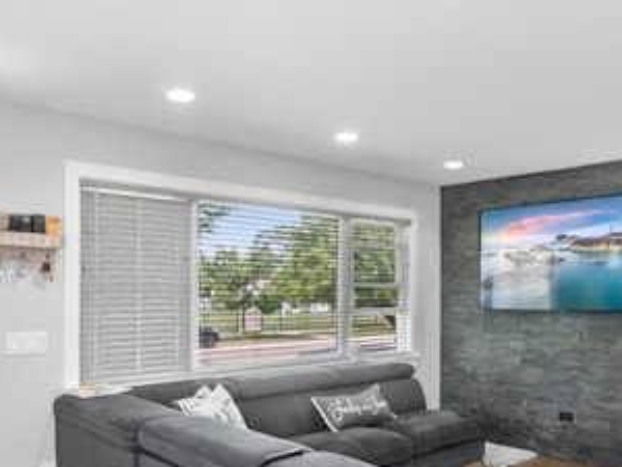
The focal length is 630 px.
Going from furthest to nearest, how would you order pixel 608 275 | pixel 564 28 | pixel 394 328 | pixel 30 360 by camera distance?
1. pixel 394 328
2. pixel 608 275
3. pixel 30 360
4. pixel 564 28

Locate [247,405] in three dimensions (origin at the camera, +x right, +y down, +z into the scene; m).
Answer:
(-0.43, 1.19, 4.22)

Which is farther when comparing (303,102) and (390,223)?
(390,223)

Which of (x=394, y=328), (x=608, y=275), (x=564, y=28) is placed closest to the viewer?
(x=564, y=28)

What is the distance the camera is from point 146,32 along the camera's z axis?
2.75 m

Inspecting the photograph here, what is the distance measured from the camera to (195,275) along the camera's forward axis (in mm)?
4515

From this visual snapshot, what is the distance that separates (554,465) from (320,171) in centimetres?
314

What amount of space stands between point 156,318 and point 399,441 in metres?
1.86

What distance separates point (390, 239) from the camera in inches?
237

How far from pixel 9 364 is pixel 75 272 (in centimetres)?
64

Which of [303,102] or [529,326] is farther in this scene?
[529,326]

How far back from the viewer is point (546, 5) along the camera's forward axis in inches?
93.8

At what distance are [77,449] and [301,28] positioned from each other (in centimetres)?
242

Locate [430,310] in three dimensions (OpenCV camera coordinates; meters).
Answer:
(1.20, 0.78, 6.15)

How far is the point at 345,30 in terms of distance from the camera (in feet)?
8.76

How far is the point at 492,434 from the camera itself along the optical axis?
5.68 metres

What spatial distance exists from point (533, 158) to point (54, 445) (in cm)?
402

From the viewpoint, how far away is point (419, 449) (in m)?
4.26

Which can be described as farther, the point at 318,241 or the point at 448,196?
the point at 448,196

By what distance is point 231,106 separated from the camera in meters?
3.76

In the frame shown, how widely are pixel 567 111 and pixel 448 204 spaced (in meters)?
2.65

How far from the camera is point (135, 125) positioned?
420 cm

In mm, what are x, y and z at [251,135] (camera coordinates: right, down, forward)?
(-395, -653, 4431)
